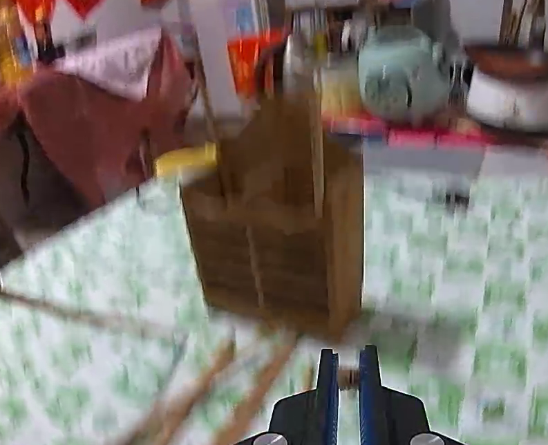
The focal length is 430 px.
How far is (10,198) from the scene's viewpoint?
206.4 centimetres

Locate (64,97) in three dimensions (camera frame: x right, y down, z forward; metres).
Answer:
(-0.869, -0.510, 1.539)

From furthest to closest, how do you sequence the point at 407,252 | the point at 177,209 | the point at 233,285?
1. the point at 177,209
2. the point at 407,252
3. the point at 233,285

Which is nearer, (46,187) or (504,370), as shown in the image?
(504,370)

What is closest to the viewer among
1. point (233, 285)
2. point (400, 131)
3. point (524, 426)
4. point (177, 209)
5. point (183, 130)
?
point (524, 426)

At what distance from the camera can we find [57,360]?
1.219ft

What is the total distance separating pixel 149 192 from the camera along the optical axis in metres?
0.77

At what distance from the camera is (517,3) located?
1.83 m

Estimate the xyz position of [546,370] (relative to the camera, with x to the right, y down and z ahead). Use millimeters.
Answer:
(210, 115, 268)

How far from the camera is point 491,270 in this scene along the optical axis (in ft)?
1.32

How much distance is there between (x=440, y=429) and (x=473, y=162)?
597 millimetres

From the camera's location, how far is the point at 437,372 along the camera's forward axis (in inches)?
11.65

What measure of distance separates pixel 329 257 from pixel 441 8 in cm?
236.5

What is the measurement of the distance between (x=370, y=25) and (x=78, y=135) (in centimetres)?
149.2

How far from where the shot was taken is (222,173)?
394 millimetres

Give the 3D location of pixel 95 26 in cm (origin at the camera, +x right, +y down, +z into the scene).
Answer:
(-128.0, -134.7, 254.8)

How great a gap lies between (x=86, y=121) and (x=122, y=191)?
0.46m

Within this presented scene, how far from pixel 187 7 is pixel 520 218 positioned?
3.02 meters

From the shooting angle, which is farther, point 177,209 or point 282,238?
point 177,209

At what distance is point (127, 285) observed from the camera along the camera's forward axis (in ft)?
1.59

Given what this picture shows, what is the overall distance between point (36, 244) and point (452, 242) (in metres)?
2.00

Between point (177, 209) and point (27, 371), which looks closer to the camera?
point (27, 371)

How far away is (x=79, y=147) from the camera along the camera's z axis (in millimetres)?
1674
